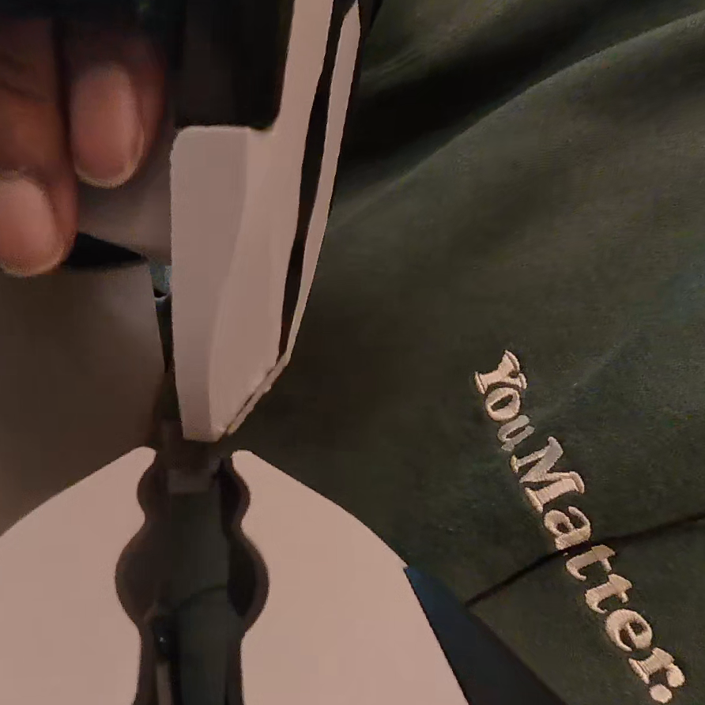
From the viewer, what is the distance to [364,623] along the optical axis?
0.081 m

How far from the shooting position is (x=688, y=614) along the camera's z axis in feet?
0.658

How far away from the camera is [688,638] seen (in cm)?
19.8

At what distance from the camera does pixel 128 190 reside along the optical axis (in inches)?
4.53

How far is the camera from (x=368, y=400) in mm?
248

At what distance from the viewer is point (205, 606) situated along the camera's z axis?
203 millimetres

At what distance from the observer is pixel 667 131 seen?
282 mm

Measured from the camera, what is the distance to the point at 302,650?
2.93 inches

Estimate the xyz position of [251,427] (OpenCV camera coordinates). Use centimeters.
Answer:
(-4.1, 3.1, 25.1)

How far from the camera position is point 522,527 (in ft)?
0.715

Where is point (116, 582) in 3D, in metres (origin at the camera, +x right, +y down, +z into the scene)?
(-0.033, 0.032, 0.080)

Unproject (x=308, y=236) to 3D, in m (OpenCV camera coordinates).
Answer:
(-0.011, -0.022, 0.143)
